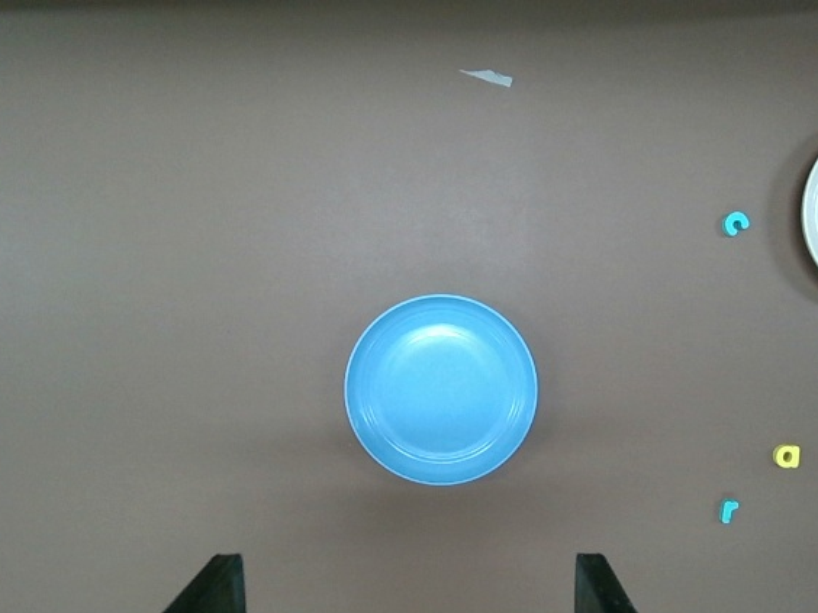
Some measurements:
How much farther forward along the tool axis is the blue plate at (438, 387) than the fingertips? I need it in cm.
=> 43.2 cm
